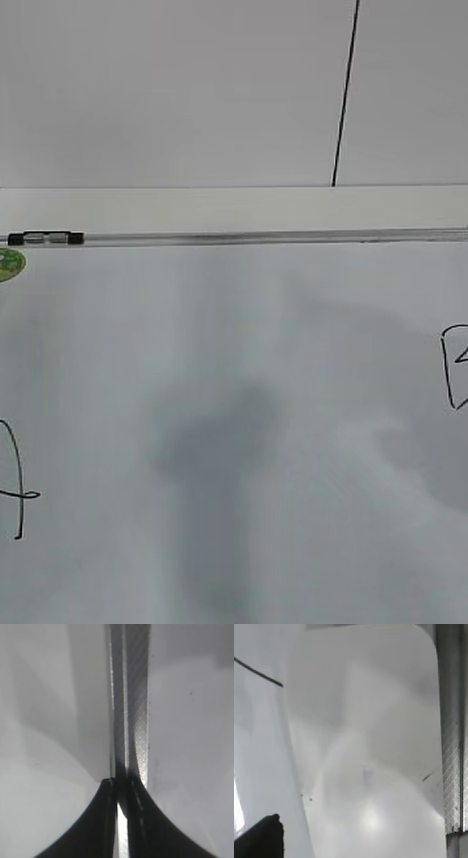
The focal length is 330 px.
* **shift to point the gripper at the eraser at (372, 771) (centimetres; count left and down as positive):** (0.1, -1.7)
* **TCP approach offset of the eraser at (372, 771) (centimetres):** 1.8
